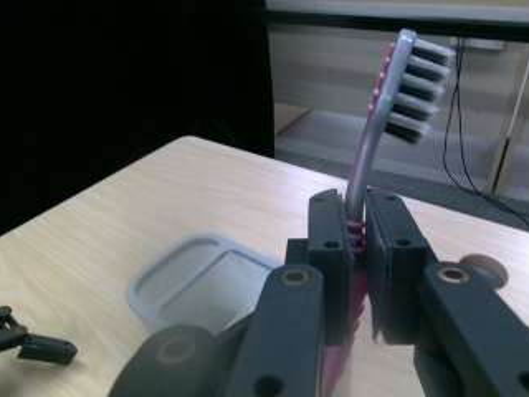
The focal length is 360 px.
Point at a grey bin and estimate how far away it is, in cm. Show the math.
Location: (192, 282)
Edge pixels: (148, 324), (251, 250)
Size in the image = √((251 − 148)² + (324 − 250)²) = 127 px
Physical size ≈ 8.0 cm
Depth = focal length × physical size / size in the image = 360 × 8.0 / 127 = 22.7 cm
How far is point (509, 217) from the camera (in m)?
1.461
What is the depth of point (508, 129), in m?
1.394
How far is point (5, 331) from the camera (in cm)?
28.9
